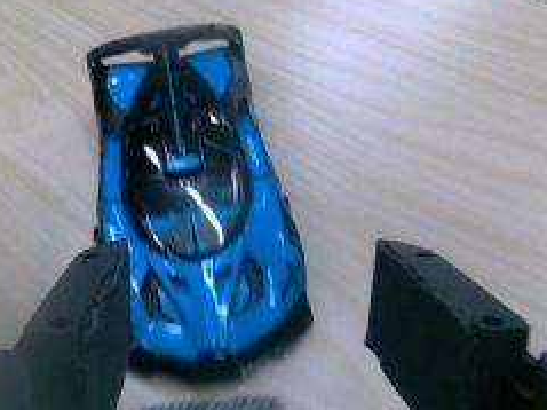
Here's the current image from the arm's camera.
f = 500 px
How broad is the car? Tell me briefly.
From the image, the width of the car is estimated at 2.6 inches.
